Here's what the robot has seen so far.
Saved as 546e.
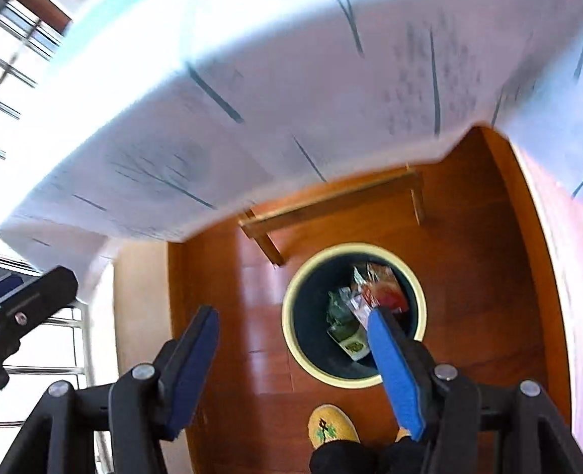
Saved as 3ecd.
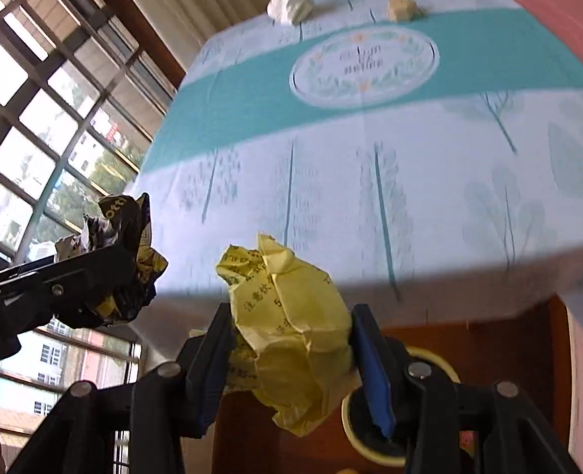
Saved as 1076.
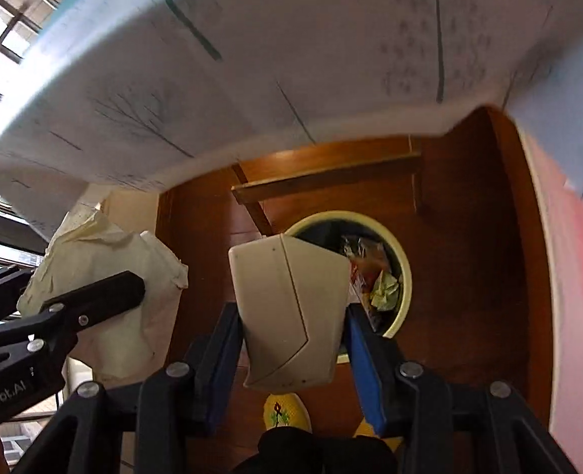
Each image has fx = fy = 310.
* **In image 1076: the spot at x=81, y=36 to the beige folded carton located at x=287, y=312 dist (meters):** 0.24
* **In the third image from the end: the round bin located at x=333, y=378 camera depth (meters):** 0.47
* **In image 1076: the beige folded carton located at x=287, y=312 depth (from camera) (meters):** 0.11
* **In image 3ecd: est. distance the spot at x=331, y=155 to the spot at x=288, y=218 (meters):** 0.08
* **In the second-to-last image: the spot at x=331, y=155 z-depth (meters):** 0.29
